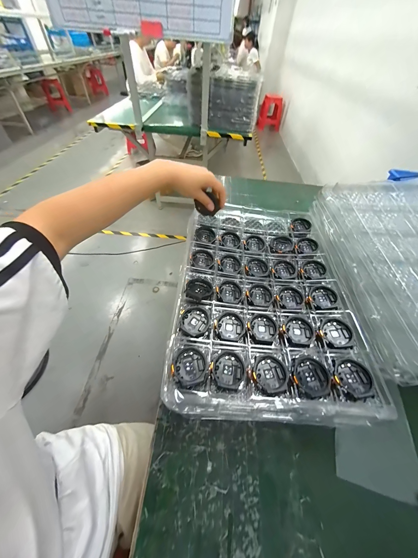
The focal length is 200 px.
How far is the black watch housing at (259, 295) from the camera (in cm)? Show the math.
Edges: (246, 295), (272, 295)
Physical size ≈ 5.0 cm
Size in the image = 272 − 246 = 26 px
Depth = focal length × physical size / size in the image = 200 × 5.0 / 26 = 38.5 cm
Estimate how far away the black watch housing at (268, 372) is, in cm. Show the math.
Edges: (269, 355), (269, 396)
Physical size ≈ 5.9 cm
Size in the image = 396 − 355 = 41 px
Depth = focal length × physical size / size in the image = 200 × 5.9 / 41 = 28.8 cm
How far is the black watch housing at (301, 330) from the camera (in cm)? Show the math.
Edges: (283, 332), (315, 332)
Physical size ≈ 5.2 cm
Size in the image = 315 − 283 = 32 px
Depth = focal length × physical size / size in the image = 200 × 5.2 / 32 = 32.5 cm
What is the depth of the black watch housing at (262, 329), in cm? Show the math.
Edges: (262, 313), (262, 344)
Physical size ≈ 5.2 cm
Size in the image = 344 − 313 = 31 px
Depth = focal length × physical size / size in the image = 200 × 5.2 / 31 = 33.5 cm
